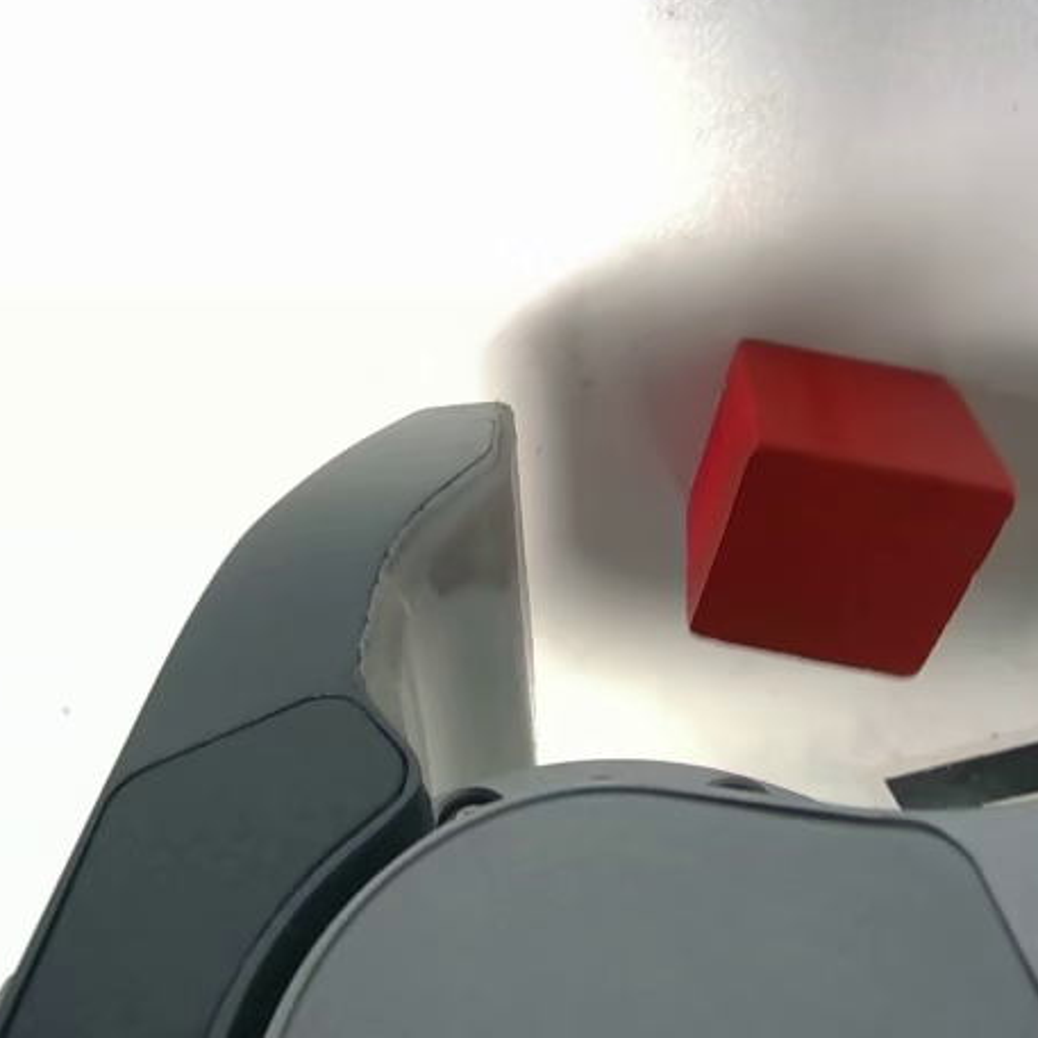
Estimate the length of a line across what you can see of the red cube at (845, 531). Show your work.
True size: about 5.2 cm
Opposite edges: (819, 660), (879, 364)
Size in pixels = sqrt((879 - 819)^2 + (660 - 364)^2) = 302 px
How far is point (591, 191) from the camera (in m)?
0.150
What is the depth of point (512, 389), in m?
0.175
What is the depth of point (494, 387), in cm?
17.4
